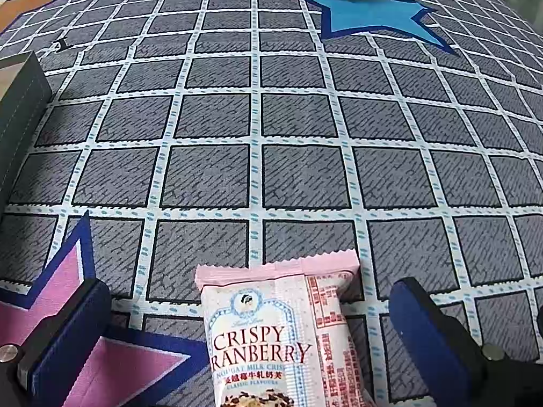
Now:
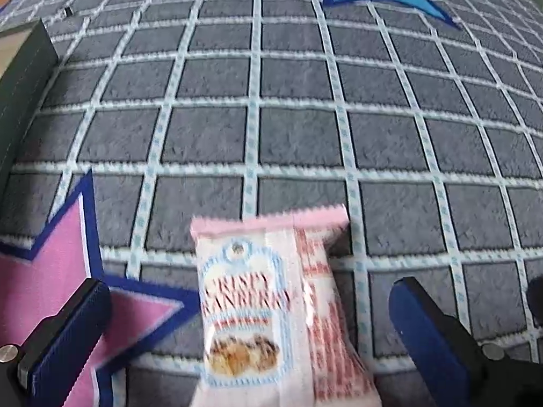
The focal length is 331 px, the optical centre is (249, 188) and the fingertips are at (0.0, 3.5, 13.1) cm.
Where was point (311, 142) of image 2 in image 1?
[317, 182]
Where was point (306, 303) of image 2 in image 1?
[320, 354]
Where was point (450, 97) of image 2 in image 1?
[454, 128]
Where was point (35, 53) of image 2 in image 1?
[29, 85]
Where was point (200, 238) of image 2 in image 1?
[205, 287]
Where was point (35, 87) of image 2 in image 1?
[29, 122]
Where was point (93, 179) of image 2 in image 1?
[90, 223]
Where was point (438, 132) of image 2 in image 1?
[444, 165]
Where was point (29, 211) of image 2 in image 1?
[24, 255]
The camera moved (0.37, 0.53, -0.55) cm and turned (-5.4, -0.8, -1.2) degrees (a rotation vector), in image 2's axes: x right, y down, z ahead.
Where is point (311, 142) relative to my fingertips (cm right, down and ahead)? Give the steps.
Match in image 1: (317, 182)
Lens distortion: small
With the camera's turn undone = (317, 182) rotated by (5.4, 0.8, 1.2) degrees = (323, 152)
Parallax in x = 323 - 311 = 12 px
Pixels from centre = 323 - 249 = 74 px
Depth = (focal length * move right - pixels from centre * move ahead) / parallax = (331 * 0.37 - 74 * (-0.55)) / 12 = (122.47 - (-40.7)) / 12 = 163.17 / 12 = 13.6 cm
Right of the camera = (x - centre x) * depth / focal length = (311 - 249) * 13.6 / 331 = 2.5 cm
Down from the camera = (y - centre y) * depth / focal length = (142 - 188) * 13.6 / 331 = -1.9 cm
From the fingertips = (right, down, depth) - fingertips = (2.5, -1.9, 13.6) - (0.0, 3.5, 13.1) = (2.5, -5.4, 0.5) cm
Between the fingers? no
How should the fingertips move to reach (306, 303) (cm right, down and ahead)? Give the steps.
Match in image 1: (320, 354)
Lens distortion: too large to triangulate
Estimated depth ≈ 9.4 cm
Right of the camera ≈ 1.7 cm
Down from the camera ≈ 3.5 cm
From the fingertips = (right, down, depth) - fingertips = (1.7, 3.5, 9.4) - (0.0, 3.5, 13.1) = (1.7, 0.0, -3.7) cm
Between the fingers? maybe
